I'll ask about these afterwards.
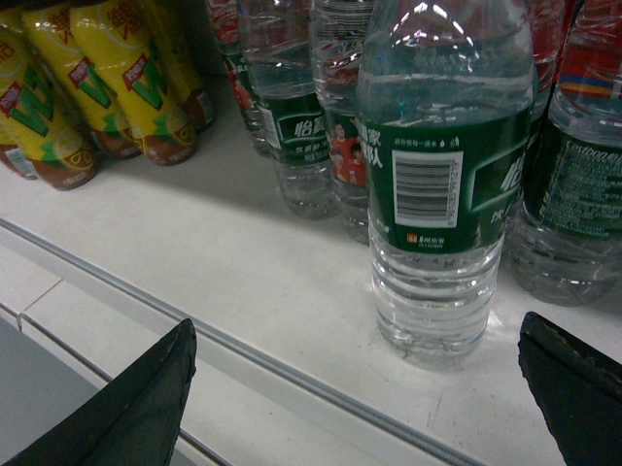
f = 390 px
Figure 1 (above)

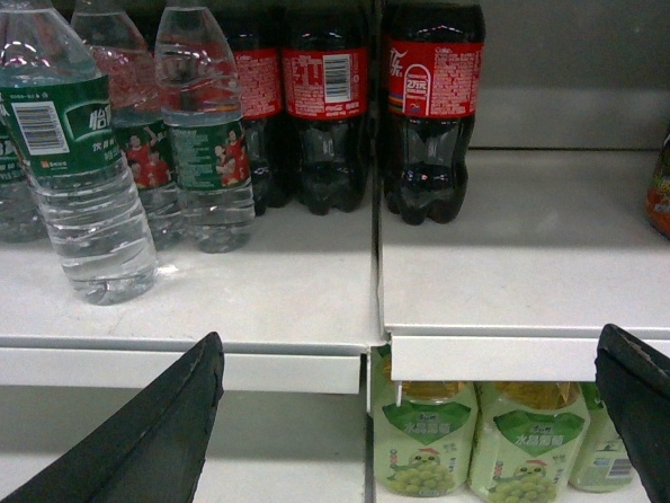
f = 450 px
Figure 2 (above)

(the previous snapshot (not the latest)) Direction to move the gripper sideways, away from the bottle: left.
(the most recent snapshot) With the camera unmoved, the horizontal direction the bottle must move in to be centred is right.
